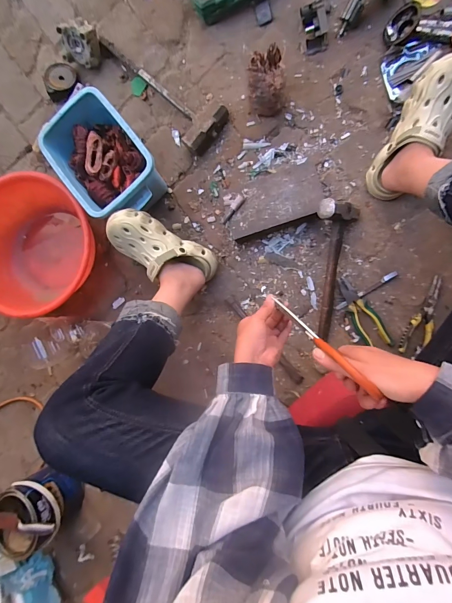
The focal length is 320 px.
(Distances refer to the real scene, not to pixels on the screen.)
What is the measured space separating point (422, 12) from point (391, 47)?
86 millimetres

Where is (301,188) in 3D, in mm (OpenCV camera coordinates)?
(168, -253, 704)

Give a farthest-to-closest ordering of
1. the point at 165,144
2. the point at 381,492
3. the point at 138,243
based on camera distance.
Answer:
the point at 165,144 → the point at 138,243 → the point at 381,492

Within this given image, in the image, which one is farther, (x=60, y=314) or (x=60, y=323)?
(x=60, y=314)

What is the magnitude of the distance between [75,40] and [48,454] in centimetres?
95.3

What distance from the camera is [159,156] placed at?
833 mm

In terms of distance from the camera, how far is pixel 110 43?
0.829 m

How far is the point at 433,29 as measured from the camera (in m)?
0.658

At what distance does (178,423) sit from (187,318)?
0.402 m

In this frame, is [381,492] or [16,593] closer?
[381,492]

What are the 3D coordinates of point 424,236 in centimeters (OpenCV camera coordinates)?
(44.4, -14.6, 70.6)

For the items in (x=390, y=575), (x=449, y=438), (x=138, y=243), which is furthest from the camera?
(x=138, y=243)

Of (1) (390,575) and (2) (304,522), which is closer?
(1) (390,575)

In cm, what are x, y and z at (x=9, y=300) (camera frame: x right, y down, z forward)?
(-59.5, -0.2, 86.6)

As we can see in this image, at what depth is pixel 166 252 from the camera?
2.294 feet

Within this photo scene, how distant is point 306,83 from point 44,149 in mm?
629

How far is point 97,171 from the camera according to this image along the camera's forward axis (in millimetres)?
745

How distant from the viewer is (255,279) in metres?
0.789

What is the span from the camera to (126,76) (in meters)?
0.840

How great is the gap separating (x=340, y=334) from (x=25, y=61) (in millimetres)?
1142

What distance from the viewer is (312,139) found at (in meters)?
0.749

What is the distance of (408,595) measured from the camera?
0.674 feet

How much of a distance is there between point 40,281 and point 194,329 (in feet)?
1.543
